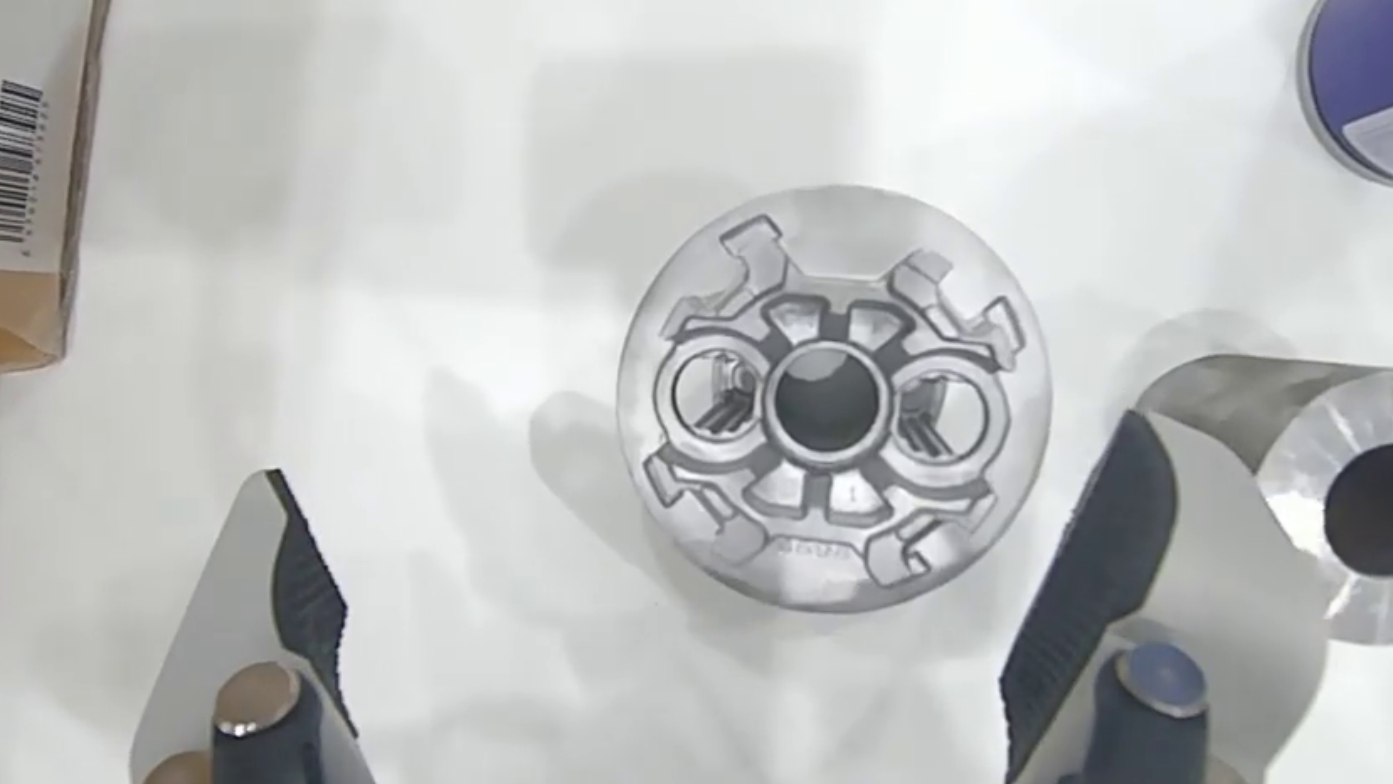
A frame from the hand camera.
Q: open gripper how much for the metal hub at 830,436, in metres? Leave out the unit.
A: 0.057
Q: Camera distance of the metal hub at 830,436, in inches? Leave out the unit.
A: 4.2
